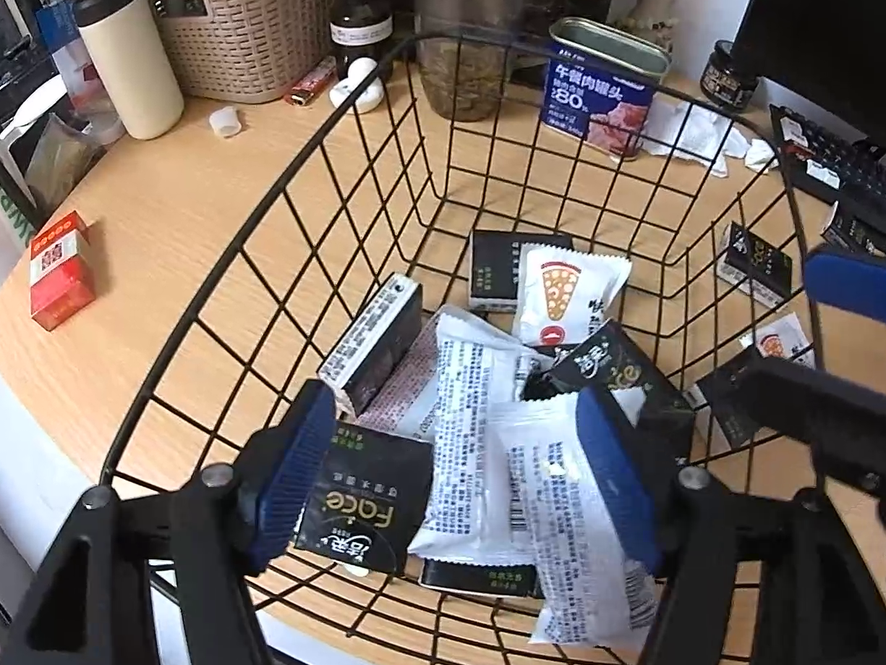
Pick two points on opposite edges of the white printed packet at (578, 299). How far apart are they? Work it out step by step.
True size ~ 5.0 cm
Endpoints: (519, 293), (611, 303)
Apparent size = sqrt((611 - 519)**2 + (303 - 293)**2) = 93 px
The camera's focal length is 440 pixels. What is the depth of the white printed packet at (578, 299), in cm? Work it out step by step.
Distance from the camera = focal length * true size / apparent size = 440 * 5.0 / 93 = 23.7 cm
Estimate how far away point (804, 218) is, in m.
0.321
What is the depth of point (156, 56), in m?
0.299
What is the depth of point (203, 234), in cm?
28.4
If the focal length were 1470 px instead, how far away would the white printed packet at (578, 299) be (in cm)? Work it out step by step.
Distance from the camera = focal length * true size / apparent size = 1470 * 5.0 / 93 = 79.0 cm
